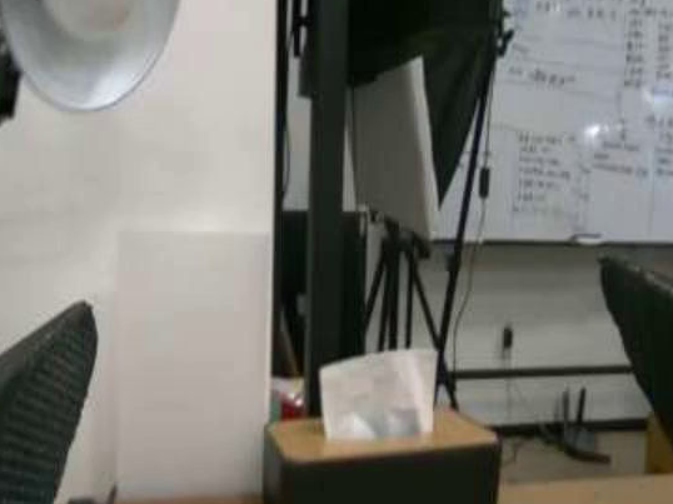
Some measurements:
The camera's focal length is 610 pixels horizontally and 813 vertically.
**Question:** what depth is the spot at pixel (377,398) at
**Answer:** Approximately 62.5 cm.

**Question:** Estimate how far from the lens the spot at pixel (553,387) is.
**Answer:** Estimated at 301.0 cm.

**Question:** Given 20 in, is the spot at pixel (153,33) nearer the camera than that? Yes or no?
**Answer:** Yes

